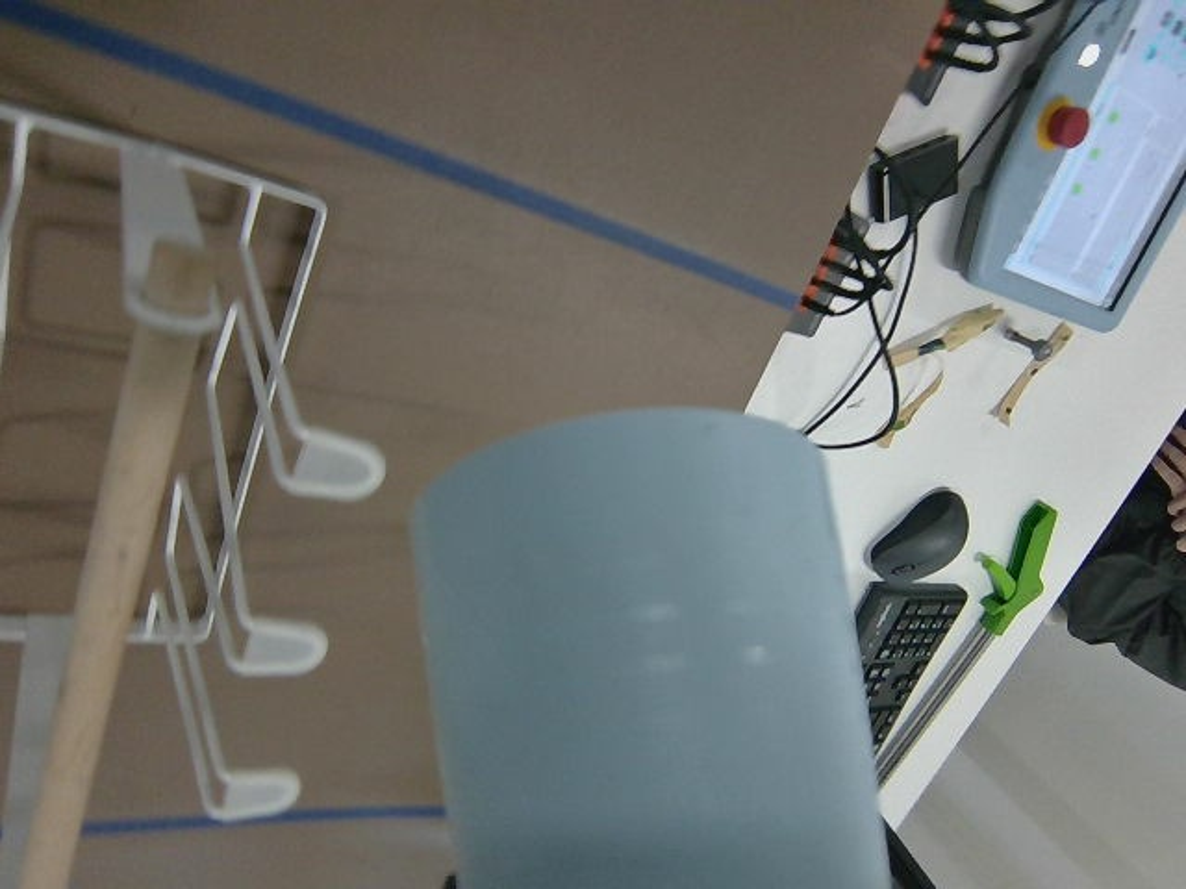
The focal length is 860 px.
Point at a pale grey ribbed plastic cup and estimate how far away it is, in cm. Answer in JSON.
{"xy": [649, 693], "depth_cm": 11.0}
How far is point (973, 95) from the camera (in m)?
0.60
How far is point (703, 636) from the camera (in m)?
0.11
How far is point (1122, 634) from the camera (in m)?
1.27
